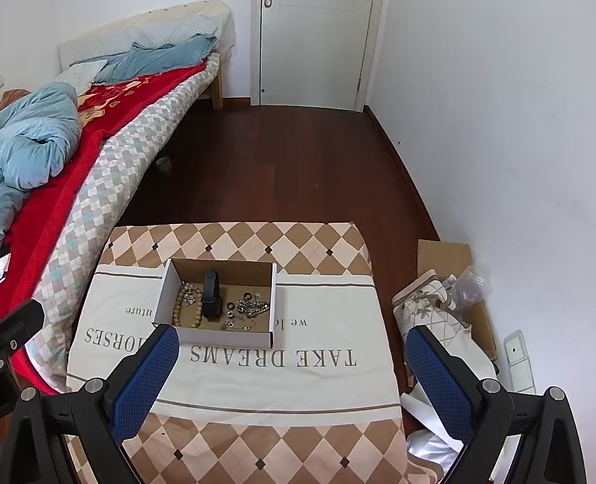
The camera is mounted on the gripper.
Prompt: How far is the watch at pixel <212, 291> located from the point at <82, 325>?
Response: Around 29 cm.

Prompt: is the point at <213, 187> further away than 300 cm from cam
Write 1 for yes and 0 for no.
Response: 0

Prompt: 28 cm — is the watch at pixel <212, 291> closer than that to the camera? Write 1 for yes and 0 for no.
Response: 0

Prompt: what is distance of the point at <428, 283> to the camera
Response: Around 76 cm.

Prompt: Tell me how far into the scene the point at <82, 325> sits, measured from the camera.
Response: Around 38 cm.

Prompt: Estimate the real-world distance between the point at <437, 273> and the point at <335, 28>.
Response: Around 185 cm.

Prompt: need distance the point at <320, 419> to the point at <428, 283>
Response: Around 57 cm.

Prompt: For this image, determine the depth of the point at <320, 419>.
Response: Around 34 cm.

